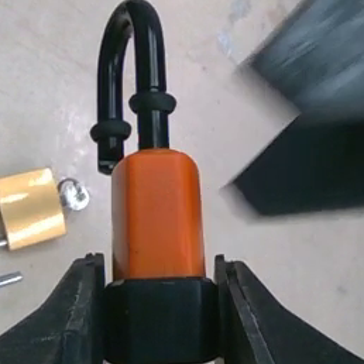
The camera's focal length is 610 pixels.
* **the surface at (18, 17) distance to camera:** 0.344m
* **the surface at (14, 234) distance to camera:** 0.303m
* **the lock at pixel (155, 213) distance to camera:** 0.123m
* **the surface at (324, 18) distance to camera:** 0.101m
